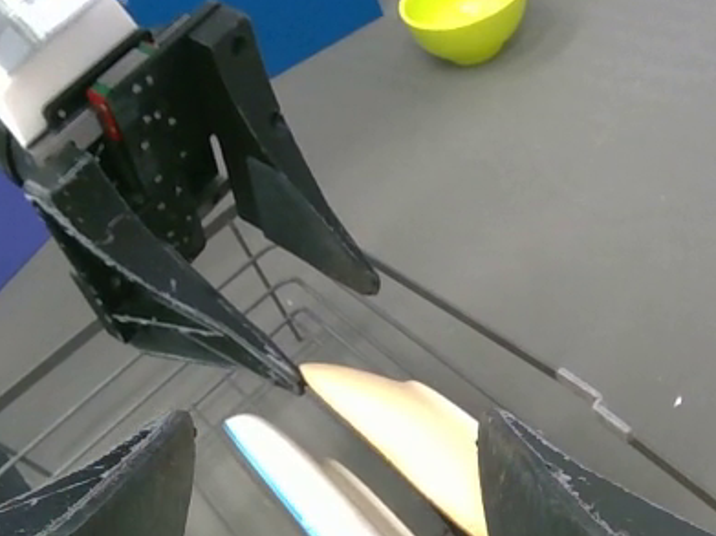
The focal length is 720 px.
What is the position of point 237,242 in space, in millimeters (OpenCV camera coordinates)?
(-101, -21, 606)

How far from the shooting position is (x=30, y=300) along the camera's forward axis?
65.3cm

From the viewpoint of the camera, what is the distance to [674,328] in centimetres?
42.4

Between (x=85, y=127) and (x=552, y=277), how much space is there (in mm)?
326

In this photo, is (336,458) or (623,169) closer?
(336,458)

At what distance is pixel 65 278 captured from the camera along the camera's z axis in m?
0.658

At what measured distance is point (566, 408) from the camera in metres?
0.413

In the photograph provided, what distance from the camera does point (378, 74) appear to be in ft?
2.305

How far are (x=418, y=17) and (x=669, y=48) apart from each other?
21.3 centimetres

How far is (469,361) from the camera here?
0.457 metres

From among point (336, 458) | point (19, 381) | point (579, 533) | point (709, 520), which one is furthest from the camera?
point (19, 381)

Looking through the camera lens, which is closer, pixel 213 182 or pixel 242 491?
pixel 213 182

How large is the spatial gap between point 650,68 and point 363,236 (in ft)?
0.867

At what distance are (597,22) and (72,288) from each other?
520mm

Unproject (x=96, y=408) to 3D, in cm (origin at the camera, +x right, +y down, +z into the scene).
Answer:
(-19.9, 10.7, 53.6)

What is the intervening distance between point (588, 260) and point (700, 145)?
0.407ft

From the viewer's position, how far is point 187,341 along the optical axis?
0.945 ft

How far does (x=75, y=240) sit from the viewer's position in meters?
0.247

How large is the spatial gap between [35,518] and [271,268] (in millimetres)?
490

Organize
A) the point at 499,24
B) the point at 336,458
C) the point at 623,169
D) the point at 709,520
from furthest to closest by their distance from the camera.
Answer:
the point at 499,24, the point at 623,169, the point at 336,458, the point at 709,520

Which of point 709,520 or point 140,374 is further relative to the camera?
point 140,374

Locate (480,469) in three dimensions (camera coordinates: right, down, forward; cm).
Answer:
(2.5, 4.1, 14.2)

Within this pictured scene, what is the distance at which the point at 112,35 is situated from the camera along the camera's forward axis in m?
0.249
